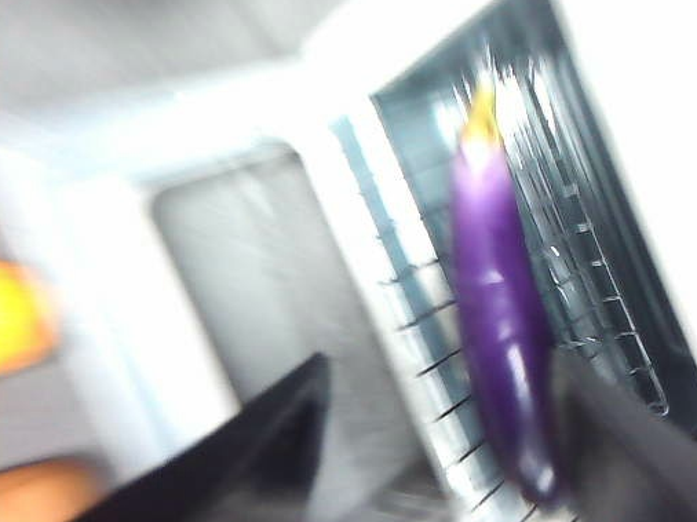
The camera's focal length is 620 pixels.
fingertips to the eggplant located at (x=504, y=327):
6.1 in
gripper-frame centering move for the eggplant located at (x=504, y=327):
right by 1.1 in / down by 2.8 in
